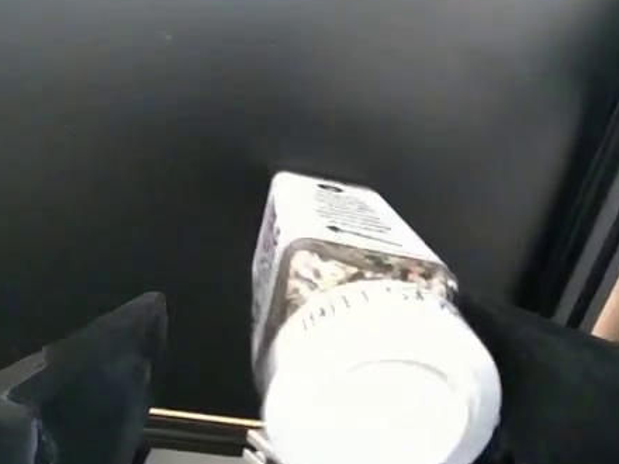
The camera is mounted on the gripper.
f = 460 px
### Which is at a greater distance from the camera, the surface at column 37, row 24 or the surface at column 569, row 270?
surface at column 569, row 270

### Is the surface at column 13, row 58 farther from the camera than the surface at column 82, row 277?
No

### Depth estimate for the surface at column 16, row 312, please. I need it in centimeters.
16.7

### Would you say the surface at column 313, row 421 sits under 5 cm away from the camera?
No

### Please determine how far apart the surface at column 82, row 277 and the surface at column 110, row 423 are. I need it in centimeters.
10.1

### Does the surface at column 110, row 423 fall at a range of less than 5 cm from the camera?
No

